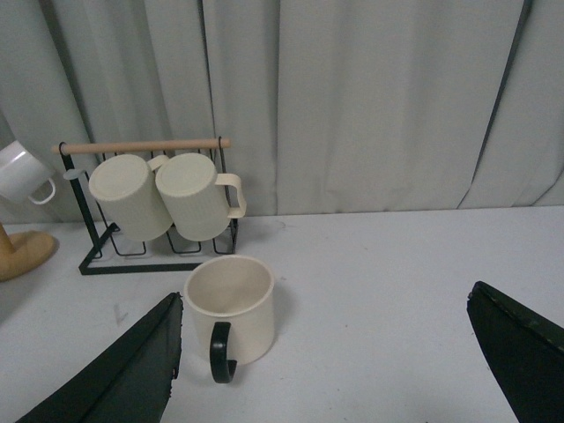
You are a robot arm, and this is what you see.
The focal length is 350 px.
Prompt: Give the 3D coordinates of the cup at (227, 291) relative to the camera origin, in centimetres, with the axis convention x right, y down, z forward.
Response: [-6.7, 9.3, 43.1]

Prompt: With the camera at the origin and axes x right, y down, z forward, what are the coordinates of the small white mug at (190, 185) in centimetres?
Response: [-11.0, -3.7, 42.3]

